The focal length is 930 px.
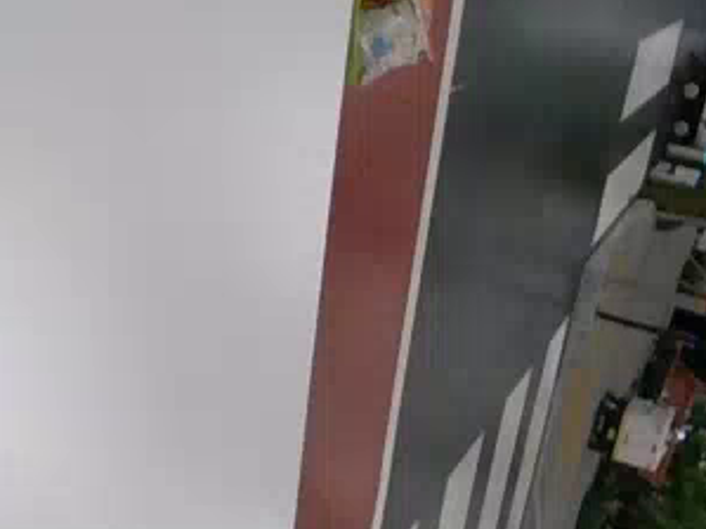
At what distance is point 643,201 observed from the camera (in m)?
8.42

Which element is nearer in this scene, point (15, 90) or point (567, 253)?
point (15, 90)

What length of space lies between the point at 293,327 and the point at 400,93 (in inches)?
91.74

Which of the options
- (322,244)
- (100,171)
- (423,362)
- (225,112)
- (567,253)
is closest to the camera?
(100,171)

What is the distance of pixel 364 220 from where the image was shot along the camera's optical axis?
286.7cm

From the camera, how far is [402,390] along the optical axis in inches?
145.05

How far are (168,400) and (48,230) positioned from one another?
5.68 inches

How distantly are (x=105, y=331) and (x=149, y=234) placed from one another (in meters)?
0.05

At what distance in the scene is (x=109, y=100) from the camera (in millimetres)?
371

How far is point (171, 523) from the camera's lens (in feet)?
1.68

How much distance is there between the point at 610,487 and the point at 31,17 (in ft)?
36.89

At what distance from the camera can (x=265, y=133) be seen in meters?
0.49

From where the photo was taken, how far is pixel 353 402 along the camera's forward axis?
322.9 centimetres

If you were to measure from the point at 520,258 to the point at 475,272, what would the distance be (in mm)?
815

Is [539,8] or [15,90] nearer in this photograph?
[15,90]

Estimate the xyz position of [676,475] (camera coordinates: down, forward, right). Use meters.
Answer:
(2.434, 10.801, 3.701)

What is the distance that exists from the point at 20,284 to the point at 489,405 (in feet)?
16.50

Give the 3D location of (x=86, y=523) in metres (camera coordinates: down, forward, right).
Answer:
(0.125, 0.438, -0.129)

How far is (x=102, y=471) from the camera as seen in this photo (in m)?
0.44

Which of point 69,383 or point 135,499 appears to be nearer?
point 69,383

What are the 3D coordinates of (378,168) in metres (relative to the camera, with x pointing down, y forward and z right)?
(-0.290, 2.850, 0.075)

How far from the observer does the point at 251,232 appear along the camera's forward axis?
1.649 ft

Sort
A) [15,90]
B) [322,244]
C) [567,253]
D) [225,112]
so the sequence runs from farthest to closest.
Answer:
[567,253] → [322,244] → [225,112] → [15,90]
